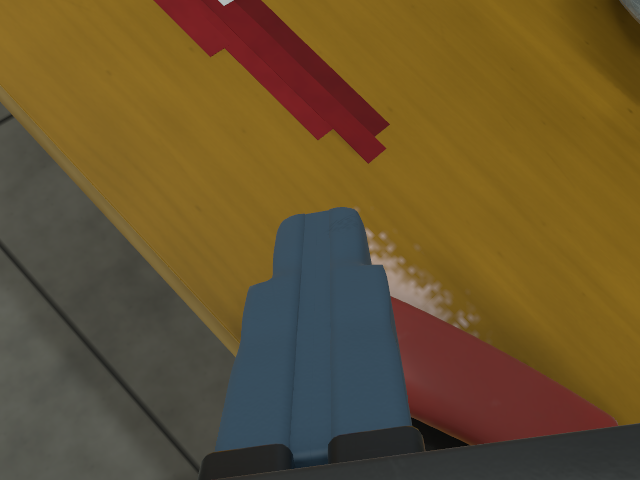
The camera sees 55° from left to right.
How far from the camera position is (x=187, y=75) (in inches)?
11.82

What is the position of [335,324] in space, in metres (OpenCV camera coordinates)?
(0.003, 0.014, 0.104)

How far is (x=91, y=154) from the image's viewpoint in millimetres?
273

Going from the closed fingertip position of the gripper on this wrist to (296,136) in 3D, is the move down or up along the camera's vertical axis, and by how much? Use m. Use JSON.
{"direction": "up", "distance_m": 0.056}

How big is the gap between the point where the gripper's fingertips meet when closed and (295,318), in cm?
4.7

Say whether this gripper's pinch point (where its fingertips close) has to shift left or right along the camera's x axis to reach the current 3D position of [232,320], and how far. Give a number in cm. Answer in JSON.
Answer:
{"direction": "left", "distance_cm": 3.9}

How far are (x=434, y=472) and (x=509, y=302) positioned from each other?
0.793ft

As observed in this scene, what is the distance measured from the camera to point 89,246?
1019mm

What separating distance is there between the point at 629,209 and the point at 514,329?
0.106 metres

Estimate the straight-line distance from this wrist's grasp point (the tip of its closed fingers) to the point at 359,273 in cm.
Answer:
3.7

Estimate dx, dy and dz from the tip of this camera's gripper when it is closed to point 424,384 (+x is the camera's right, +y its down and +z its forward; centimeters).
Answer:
(3.3, 4.4, 5.1)

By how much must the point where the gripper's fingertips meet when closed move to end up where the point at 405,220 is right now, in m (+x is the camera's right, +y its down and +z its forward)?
(0.039, -0.014, 0.142)

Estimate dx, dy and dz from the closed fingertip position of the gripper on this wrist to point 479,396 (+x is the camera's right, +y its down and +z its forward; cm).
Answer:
(5.3, 4.9, 5.6)

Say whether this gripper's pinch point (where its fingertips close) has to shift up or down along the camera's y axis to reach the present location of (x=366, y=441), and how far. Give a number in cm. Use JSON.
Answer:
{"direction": "down", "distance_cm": 2.1}

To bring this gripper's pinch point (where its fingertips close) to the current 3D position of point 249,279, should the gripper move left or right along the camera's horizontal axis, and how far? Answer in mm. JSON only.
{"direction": "left", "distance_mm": 33}

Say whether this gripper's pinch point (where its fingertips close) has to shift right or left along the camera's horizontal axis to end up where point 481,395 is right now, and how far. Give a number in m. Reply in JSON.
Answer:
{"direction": "right", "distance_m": 0.053}

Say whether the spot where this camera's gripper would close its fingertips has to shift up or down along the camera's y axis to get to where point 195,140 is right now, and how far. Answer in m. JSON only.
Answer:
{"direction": "up", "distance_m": 0.052}

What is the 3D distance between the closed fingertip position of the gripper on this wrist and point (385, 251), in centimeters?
13.6

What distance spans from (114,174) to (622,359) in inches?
9.97

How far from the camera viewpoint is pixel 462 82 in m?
0.339
